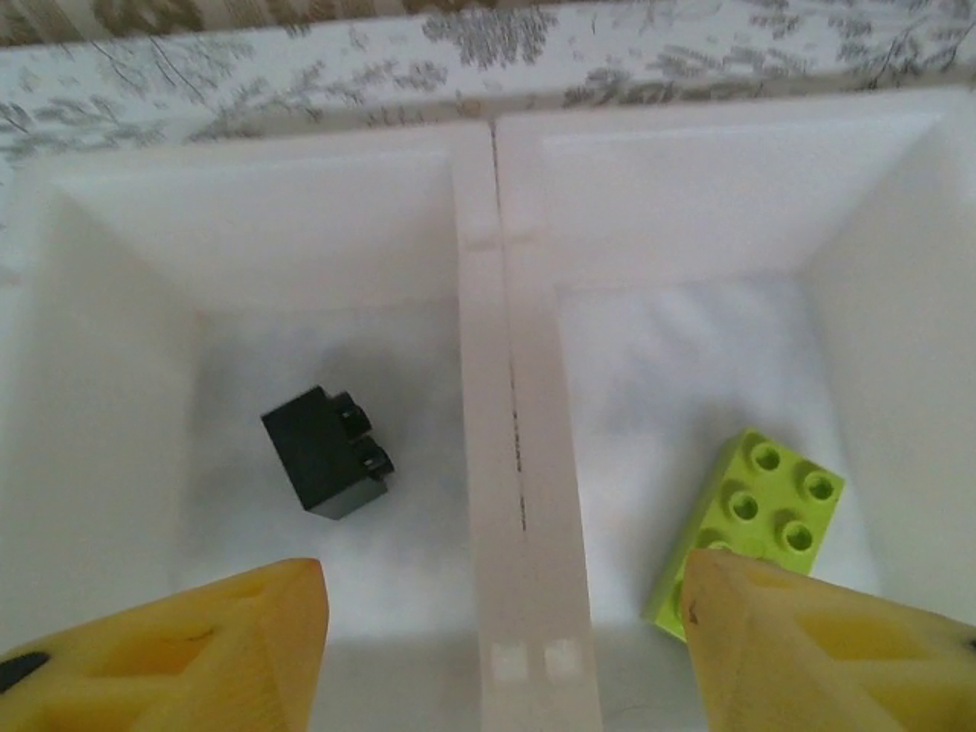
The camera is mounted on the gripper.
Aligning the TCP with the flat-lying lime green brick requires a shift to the right.
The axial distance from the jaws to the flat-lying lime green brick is 67 mm.
